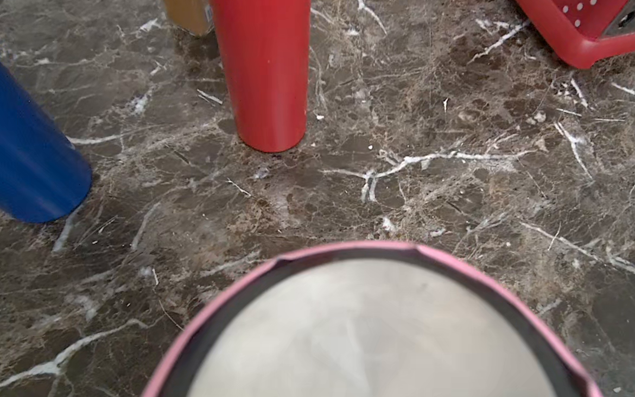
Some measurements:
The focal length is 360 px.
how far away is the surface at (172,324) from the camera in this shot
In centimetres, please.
27.6 cm

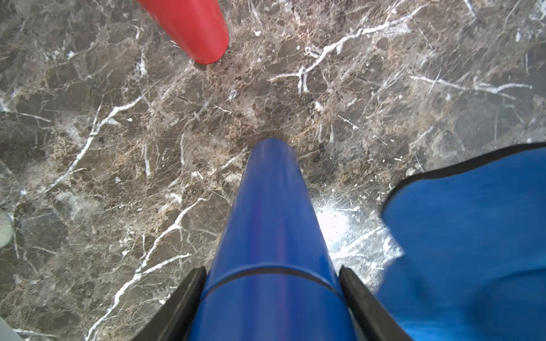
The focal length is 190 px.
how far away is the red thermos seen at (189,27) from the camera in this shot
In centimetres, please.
18.0 cm

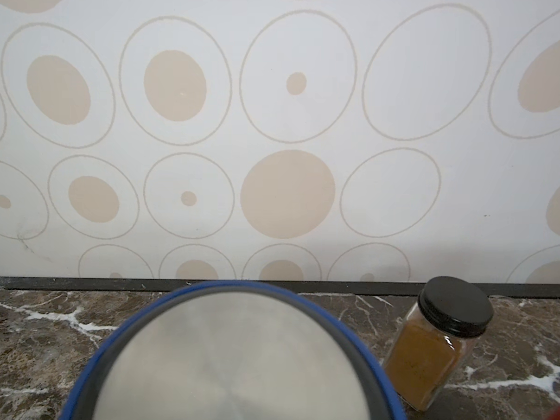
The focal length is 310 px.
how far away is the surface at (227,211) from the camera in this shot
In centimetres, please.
36.0 cm

